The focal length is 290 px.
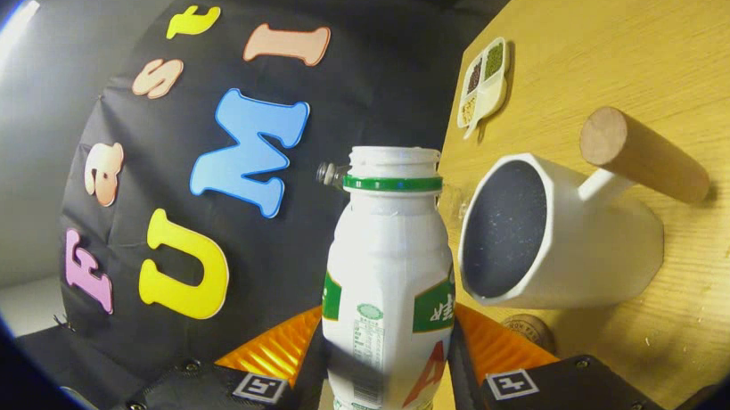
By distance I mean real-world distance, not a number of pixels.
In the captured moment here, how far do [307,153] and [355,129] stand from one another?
5.68 inches

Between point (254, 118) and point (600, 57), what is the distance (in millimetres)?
784

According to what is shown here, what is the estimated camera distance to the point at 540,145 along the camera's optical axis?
257 mm

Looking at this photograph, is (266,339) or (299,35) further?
(299,35)

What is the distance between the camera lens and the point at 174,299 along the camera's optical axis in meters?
0.671

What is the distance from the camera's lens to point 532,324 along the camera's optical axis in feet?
0.612

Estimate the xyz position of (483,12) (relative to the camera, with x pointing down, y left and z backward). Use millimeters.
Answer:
(-755, -388, -726)

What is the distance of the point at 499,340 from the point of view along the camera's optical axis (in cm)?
9.6

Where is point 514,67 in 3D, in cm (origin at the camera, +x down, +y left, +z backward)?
(-23.1, -21.5, -34.2)

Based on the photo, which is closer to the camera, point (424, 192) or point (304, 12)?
point (424, 192)

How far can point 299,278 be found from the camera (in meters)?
0.701

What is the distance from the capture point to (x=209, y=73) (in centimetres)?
74.2

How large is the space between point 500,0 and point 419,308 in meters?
1.039

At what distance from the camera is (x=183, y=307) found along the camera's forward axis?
26.41 inches

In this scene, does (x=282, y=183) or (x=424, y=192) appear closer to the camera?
(x=424, y=192)

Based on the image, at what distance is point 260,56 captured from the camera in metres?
0.755

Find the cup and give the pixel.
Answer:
[557, 236]

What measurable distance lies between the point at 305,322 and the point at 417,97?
781 mm

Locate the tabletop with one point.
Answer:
(651,18)
